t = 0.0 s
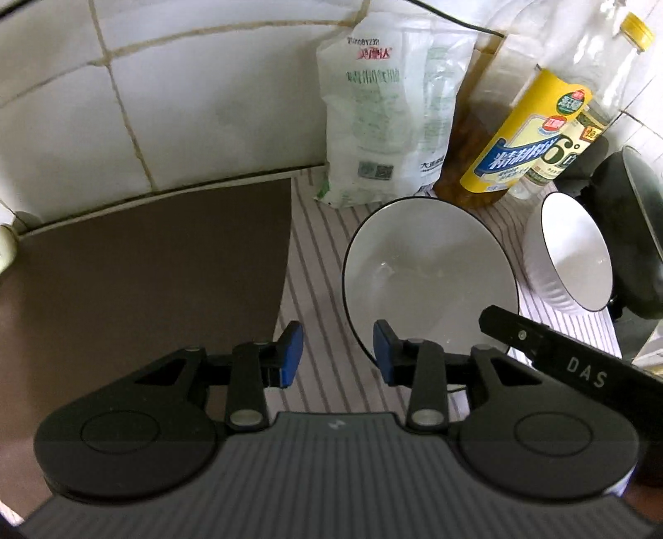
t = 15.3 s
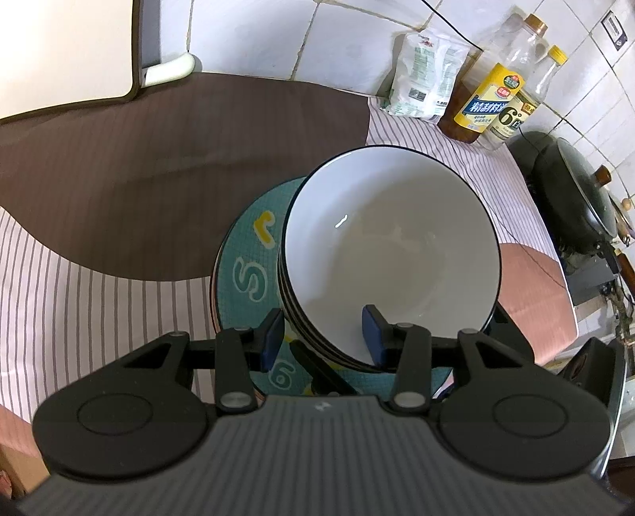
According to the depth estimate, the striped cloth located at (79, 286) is 7in from the camera.
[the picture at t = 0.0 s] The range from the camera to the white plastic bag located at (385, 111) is 6in.
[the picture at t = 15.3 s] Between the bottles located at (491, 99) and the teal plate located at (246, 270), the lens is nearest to the teal plate.
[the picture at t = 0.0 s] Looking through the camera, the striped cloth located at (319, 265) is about 8in away.
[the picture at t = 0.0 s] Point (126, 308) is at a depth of 7in.
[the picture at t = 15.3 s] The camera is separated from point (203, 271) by 8in.
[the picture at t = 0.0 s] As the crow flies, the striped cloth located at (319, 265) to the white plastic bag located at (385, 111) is 4in.
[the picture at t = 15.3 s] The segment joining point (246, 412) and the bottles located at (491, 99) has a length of 17in.
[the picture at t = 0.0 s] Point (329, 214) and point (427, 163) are 3in apart.
